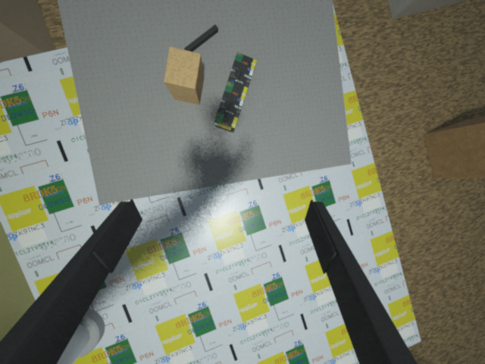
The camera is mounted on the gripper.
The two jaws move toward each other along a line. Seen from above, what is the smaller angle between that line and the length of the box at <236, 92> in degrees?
72 deg

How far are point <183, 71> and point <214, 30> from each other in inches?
6 inches

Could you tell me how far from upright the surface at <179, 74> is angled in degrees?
90 deg

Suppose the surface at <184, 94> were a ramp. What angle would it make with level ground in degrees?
90 deg

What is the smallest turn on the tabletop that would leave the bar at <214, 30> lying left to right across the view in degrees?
40 deg

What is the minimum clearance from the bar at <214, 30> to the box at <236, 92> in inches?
3 inches

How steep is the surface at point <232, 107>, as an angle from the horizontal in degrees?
0 deg

